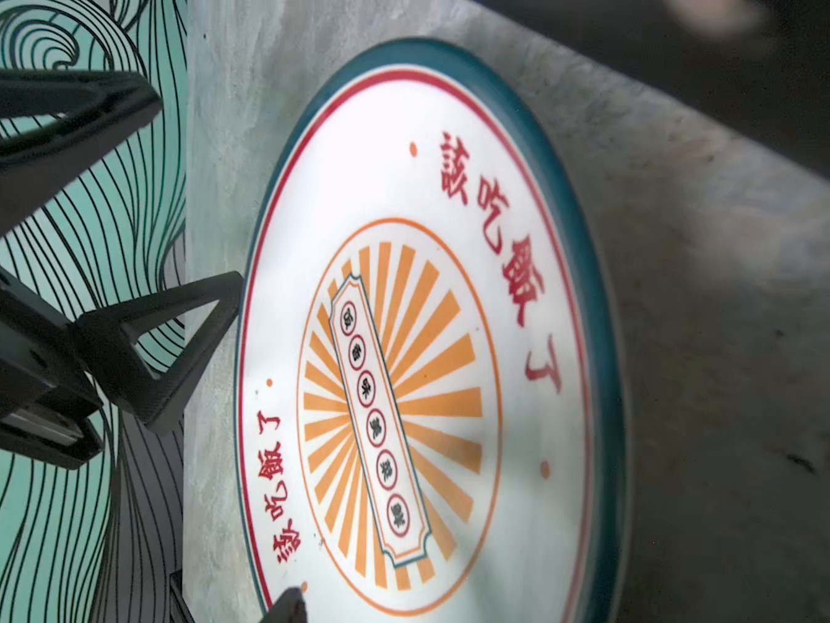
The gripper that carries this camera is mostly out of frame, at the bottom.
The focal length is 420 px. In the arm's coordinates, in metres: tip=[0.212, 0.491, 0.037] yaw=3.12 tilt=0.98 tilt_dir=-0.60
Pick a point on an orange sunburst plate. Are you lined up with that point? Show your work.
Orange sunburst plate: at (428, 398)
Spot straight below the gripper: (416, 604)
Gap right in the picture ≈ -0.020 m, after correcting for the viewing angle (in raw pixels, the point is right of the landing spot)
Gap up in the picture ≈ 0.042 m
Picture right, in the arm's axes = (cos(yaw), sin(yaw)) = (cos(3.12), sin(3.12)) = (-1.000, 0.022)
Picture up, in the arm's axes = (-sin(yaw), cos(yaw)) = (-0.022, -1.000)
Move = gap right * picture right + gap up * picture up = -0.020 * (-1.000, 0.022) + 0.042 * (-0.022, -1.000) = (0.019, -0.042) m
New position = tip + move = (0.212, 0.491) + (0.019, -0.042) = (0.231, 0.449) m
Length of the move = sqrt(0.019^2 + (-0.042)^2) = 0.046 m
Lined up (within 0.02 m)? 0.046 >= 0.02, so no
